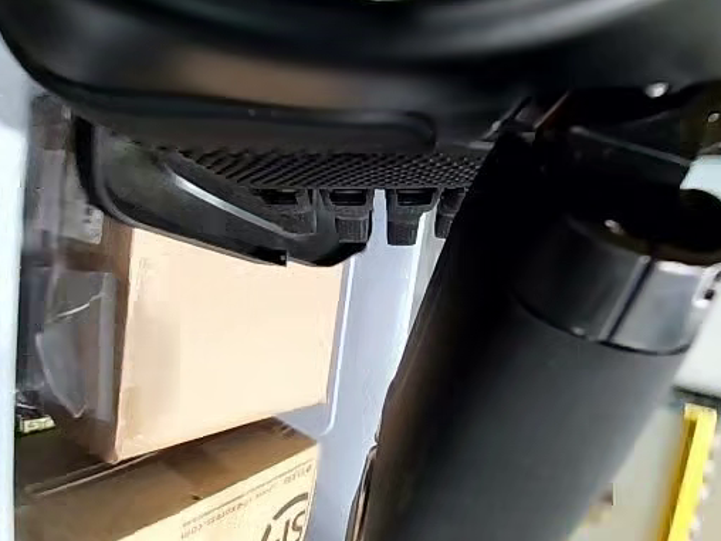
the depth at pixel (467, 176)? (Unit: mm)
The depth is 97mm.

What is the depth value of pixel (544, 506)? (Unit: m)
I'd estimate 0.083m.

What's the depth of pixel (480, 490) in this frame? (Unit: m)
0.085m.

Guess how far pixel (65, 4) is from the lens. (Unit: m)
Depth: 0.050m.

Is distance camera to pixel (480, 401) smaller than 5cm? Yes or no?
No

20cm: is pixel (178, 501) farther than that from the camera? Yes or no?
Yes

